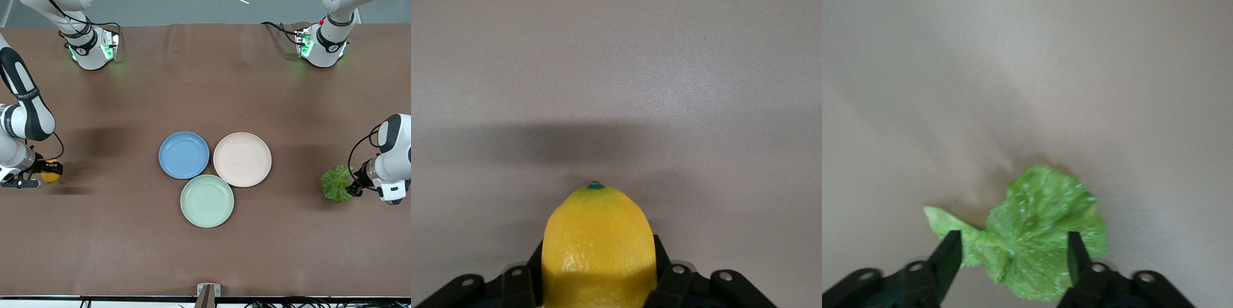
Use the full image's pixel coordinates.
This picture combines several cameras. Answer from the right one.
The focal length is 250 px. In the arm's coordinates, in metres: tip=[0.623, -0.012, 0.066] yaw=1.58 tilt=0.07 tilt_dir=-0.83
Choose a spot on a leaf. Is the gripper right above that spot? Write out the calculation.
Leaf: pixel (1043, 235)
Spot straight below the gripper: (1022, 215)
Gap right in the picture ~ 0.019 m
Gap up in the picture ~ -0.019 m
Picture right, in the arm's axes = (cos(yaw), sin(yaw)) = (cos(1.58), sin(1.58)) = (-0.009, 1.000)
Picture up, in the arm's axes = (-sin(yaw), cos(yaw)) = (-1.000, -0.009)
Move = gap right * picture right + gap up * picture up = 0.019 * (-0.009, 1.000) + (-0.019) * (-1.000, -0.009) = (0.019, 0.019) m
Goal = tip + move = (0.623, -0.012) + (0.019, 0.019) = (0.642, 0.007) m
Distance to move = sqrt(0.019**2 + 0.019**2) = 0.027 m
Lined up (within 0.02 m)? 0.027 >= 0.02, so no
